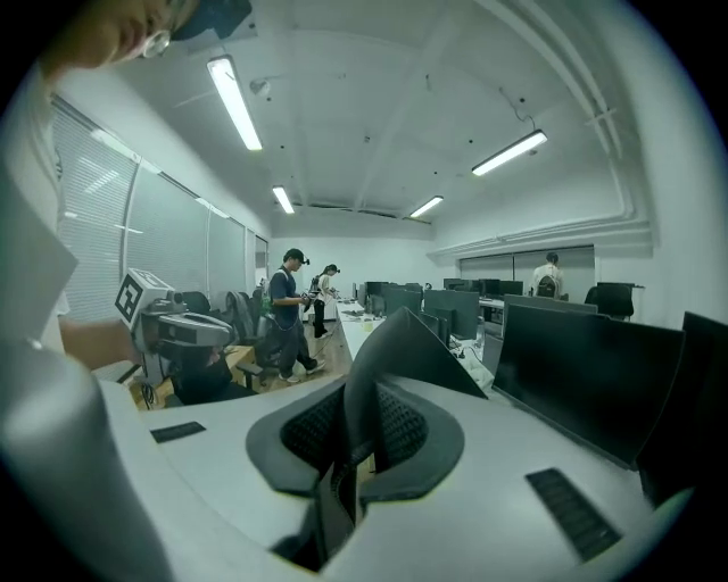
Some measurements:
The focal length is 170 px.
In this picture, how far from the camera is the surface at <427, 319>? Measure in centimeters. 122.4cm
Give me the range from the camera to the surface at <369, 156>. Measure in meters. 2.714m
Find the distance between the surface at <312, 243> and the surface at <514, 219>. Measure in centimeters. 487.7cm
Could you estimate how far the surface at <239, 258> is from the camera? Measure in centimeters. 266.8cm
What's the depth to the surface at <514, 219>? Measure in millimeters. 2569mm
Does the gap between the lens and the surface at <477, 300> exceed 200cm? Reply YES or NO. NO
